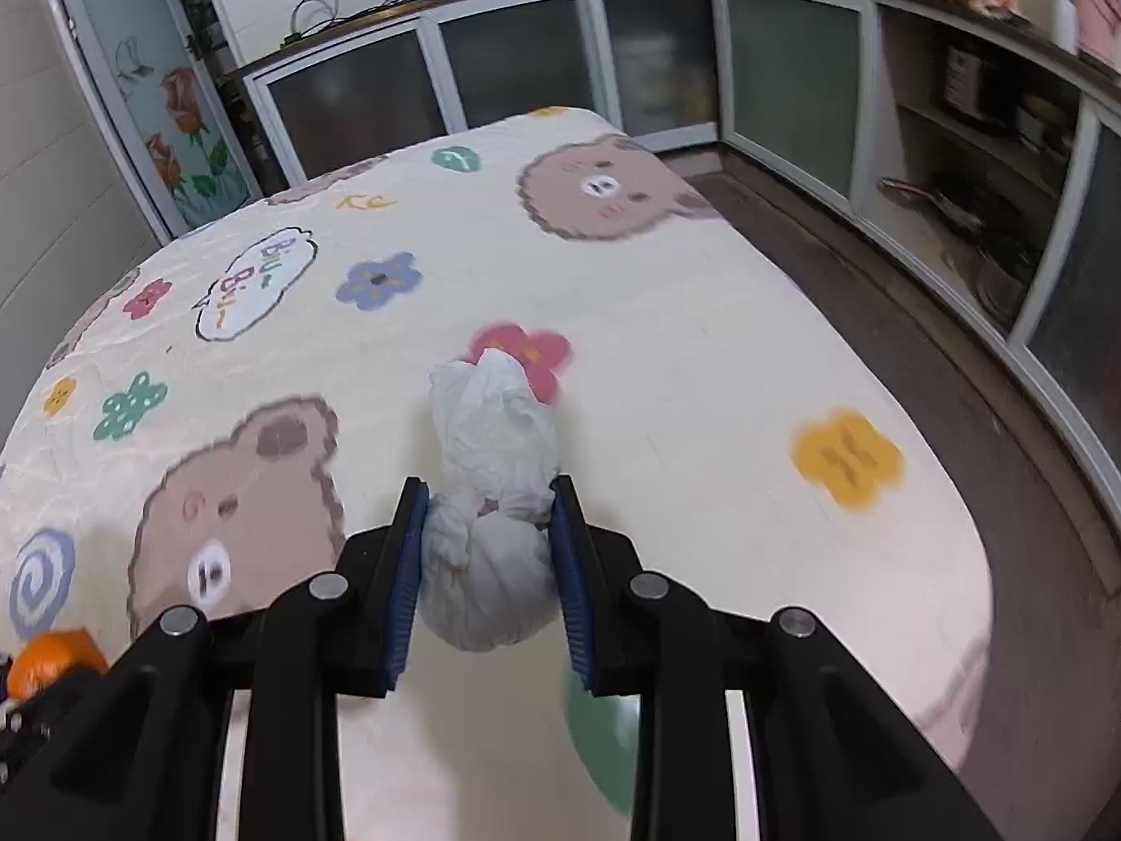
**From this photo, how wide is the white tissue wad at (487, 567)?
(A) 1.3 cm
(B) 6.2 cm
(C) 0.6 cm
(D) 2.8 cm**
(D)

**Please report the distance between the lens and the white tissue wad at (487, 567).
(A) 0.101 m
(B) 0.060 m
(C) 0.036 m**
(A)

